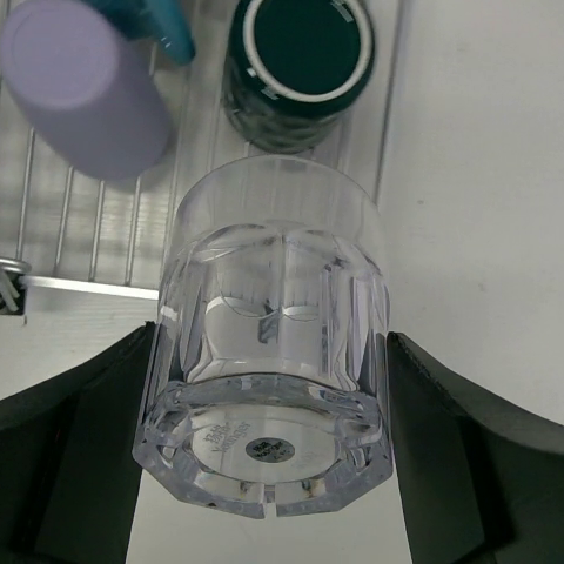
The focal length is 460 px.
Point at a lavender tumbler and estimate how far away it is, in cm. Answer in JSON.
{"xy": [79, 82], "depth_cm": 20.7}
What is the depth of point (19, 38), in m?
0.202
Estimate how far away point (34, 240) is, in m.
0.346
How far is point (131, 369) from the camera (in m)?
0.117
